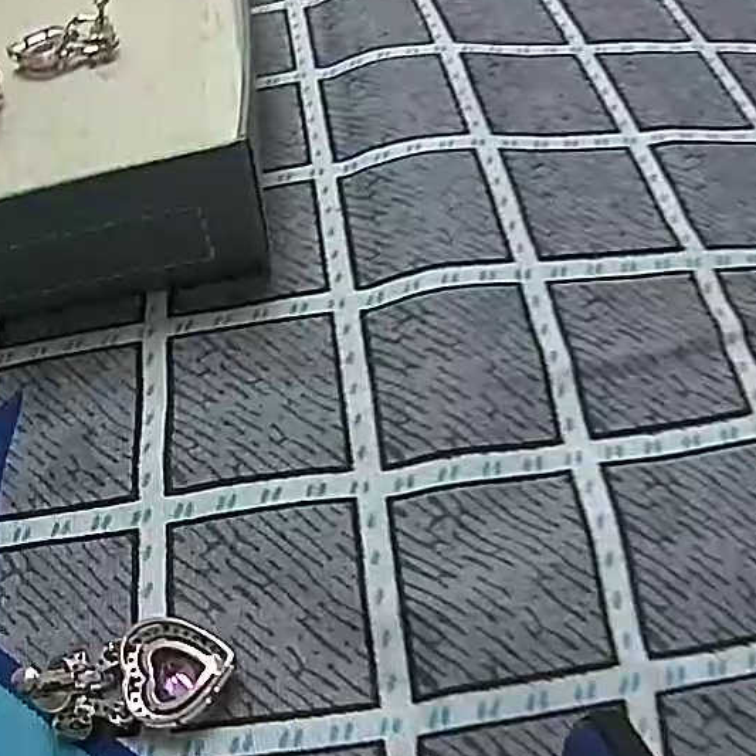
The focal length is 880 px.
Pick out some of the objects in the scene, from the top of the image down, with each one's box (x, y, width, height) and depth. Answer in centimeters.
1. silver hair clip: [10, 617, 225, 125]; 14.2 cm
2. silver heart pendant: [118, 617, 117, 115]; 14.2 cm

